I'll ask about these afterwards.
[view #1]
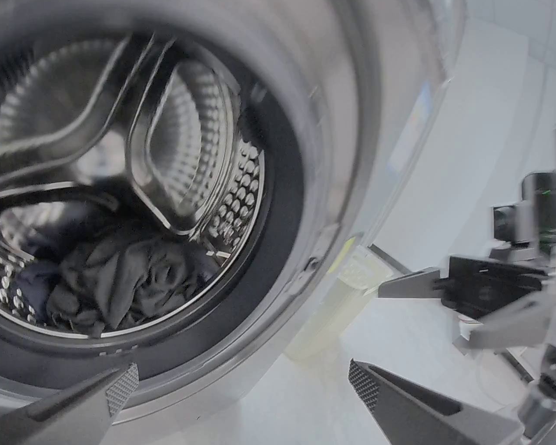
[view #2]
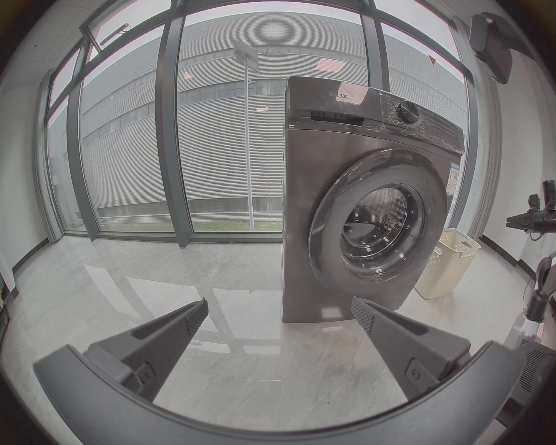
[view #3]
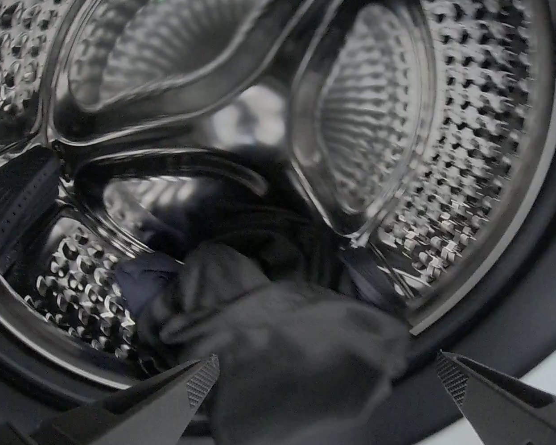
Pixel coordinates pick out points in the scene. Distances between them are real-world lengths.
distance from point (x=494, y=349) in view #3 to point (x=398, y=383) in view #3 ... 2.9 in
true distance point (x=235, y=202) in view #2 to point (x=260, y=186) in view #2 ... 8.9 in
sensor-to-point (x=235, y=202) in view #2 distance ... 45.5 in
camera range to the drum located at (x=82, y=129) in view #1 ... 9.3 in
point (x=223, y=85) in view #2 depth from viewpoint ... 31.0 in
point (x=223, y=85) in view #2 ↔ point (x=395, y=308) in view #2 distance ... 64.6 in
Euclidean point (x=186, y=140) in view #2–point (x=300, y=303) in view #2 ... 48.7 in
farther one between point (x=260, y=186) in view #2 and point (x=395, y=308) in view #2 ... point (x=260, y=186) in view #2
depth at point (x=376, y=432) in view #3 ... 4.4 in
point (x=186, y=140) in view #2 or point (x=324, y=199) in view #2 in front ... point (x=324, y=199) in view #2
